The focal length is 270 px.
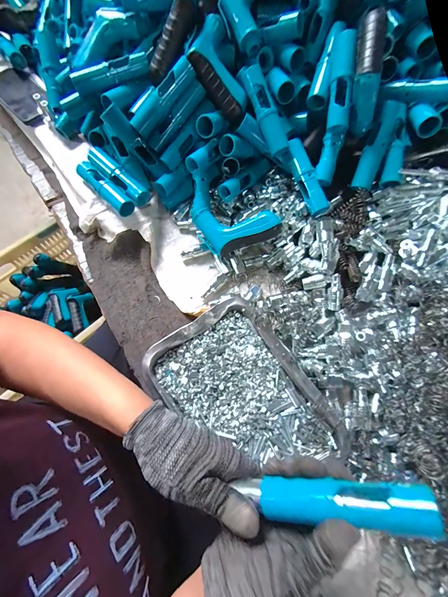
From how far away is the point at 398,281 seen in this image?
0.381 metres

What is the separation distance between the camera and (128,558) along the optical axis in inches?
9.68

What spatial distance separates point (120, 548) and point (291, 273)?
381 millimetres

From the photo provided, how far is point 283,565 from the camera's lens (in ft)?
0.629

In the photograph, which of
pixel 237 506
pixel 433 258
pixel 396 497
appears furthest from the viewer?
pixel 433 258

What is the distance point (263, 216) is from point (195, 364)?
0.242 m

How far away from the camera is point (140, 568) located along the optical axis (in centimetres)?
25.1

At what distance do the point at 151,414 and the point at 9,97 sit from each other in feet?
2.255

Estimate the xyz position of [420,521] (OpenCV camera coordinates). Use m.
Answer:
(0.128, 0.146, 0.177)

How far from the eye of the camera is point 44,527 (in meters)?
0.215

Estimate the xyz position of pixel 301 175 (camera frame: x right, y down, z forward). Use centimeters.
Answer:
(11.8, -18.7, 41.3)

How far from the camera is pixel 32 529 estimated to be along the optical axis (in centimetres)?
20.9

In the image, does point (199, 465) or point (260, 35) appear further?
point (260, 35)

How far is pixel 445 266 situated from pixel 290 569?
405 millimetres

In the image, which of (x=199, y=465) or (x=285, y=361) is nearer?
(x=199, y=465)

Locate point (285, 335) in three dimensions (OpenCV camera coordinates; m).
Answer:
(0.092, 0.055, 0.406)

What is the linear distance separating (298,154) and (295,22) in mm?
175

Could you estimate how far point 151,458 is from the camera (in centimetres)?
22.7

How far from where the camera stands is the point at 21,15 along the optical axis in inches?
22.94

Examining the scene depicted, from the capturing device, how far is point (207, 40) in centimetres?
38.9

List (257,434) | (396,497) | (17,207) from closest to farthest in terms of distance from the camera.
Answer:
(396,497) < (257,434) < (17,207)

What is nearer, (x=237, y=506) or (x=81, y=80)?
(x=237, y=506)

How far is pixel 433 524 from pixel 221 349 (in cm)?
27.0
